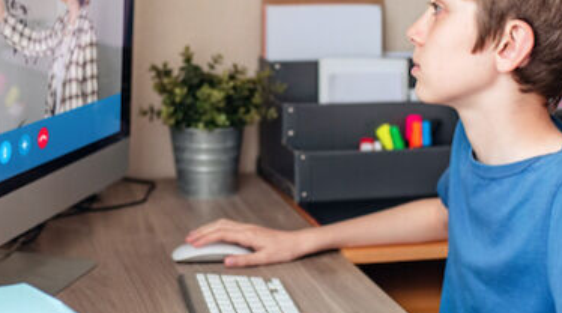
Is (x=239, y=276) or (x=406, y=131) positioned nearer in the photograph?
(x=239, y=276)

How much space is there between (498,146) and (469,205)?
99mm

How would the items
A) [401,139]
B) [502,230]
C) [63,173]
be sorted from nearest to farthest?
[502,230] → [63,173] → [401,139]

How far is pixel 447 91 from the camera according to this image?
118 cm

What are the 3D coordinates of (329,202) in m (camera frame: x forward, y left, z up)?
(1.70, -0.08, -0.08)

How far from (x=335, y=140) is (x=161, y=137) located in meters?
0.41

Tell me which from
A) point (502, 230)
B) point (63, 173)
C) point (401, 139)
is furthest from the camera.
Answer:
point (401, 139)

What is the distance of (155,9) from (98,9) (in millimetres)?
422

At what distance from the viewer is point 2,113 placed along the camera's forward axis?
4.07ft

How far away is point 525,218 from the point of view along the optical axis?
1.14 meters

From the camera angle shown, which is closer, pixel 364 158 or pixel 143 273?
pixel 143 273

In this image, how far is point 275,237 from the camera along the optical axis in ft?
4.74

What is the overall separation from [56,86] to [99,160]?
20cm

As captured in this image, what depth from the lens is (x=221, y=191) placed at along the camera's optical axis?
1793mm

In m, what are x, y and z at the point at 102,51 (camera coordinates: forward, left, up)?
(1.51, 0.28, 0.16)

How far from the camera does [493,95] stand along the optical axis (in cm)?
117

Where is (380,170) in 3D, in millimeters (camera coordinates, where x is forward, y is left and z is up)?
(1650, -168, -24)

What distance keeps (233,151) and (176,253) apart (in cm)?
39

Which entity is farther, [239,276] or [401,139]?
[401,139]

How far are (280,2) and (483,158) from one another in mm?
822

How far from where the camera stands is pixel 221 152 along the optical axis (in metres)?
1.76

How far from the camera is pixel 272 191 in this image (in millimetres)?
1838

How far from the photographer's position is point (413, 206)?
4.99 feet
